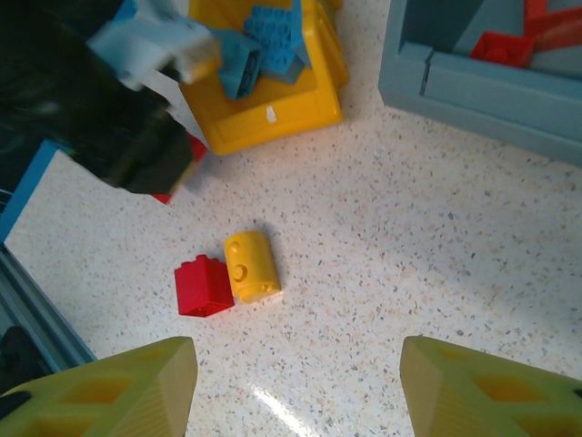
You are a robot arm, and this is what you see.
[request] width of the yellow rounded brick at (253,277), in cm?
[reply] Approx. 3.5 cm
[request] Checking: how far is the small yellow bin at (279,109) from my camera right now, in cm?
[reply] Approx. 27.8 cm
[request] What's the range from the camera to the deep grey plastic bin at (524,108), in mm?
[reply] Approx. 181 mm
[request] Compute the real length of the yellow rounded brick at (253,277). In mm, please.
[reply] Approx. 53 mm
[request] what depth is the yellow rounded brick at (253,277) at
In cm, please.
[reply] Approx. 26.0 cm
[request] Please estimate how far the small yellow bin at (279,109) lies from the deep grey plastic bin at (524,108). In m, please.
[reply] Approx. 0.164 m
